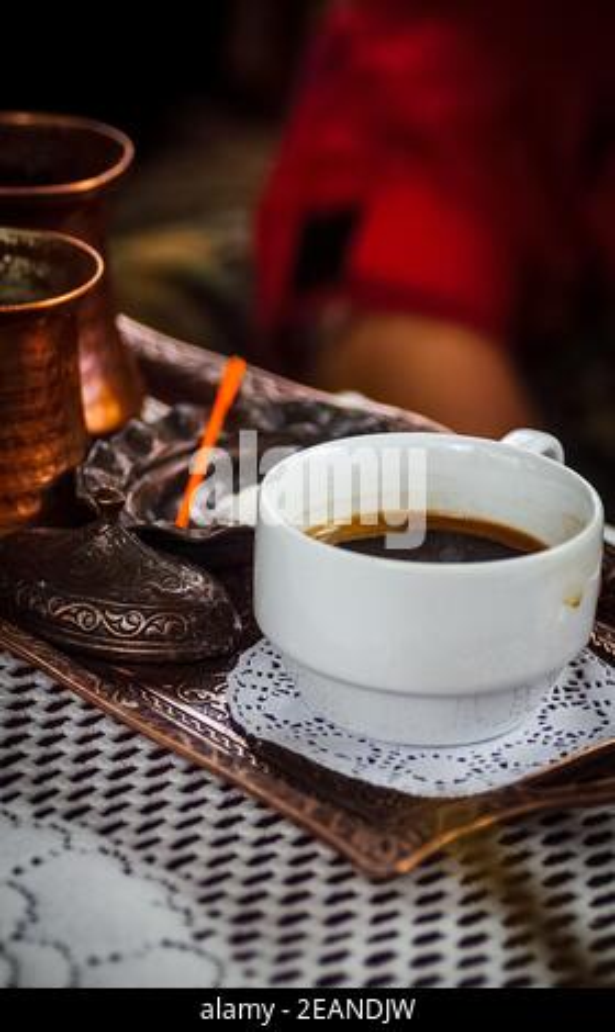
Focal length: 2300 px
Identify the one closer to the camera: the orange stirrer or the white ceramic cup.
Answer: the white ceramic cup
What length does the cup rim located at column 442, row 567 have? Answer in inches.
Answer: 3.0 inches
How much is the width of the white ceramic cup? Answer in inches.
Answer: 3.1 inches
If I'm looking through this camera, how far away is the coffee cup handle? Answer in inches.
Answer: 23.0 inches
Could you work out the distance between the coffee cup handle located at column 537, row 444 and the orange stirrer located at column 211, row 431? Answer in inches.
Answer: 4.9 inches
